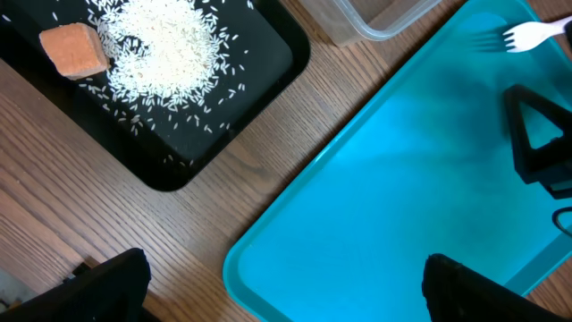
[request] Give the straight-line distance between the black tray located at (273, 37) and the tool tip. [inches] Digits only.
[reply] 9.1
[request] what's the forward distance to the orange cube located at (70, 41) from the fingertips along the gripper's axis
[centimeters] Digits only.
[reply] 18.0
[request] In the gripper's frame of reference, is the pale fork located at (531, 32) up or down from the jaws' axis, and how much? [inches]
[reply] 2.5 up
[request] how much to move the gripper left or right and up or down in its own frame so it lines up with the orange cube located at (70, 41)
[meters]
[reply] 0.175 to the left and 0.057 up
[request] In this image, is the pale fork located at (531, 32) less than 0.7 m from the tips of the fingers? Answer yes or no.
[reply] Yes.
